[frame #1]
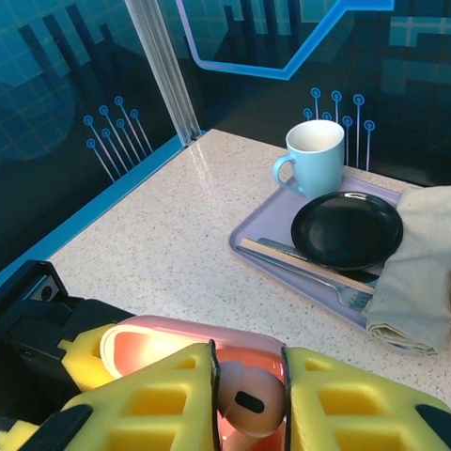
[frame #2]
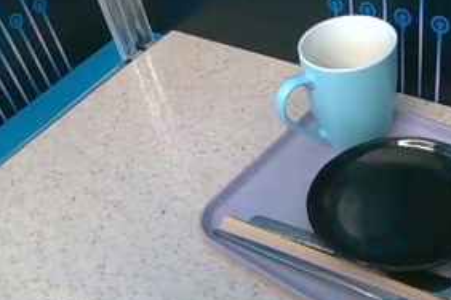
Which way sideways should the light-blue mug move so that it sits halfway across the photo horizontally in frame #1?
left
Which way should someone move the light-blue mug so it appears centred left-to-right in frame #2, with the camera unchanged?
left
